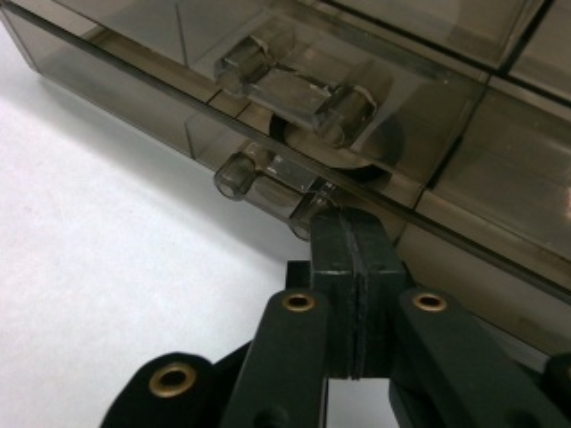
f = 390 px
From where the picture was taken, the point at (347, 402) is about 3.9 in away.
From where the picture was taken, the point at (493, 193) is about 3.1 in away.
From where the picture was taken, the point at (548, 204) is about 2.9 in away.
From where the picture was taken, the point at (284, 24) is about 3.1 in away.
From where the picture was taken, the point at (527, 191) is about 3.0 in away.
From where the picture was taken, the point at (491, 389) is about 1.9 in away.
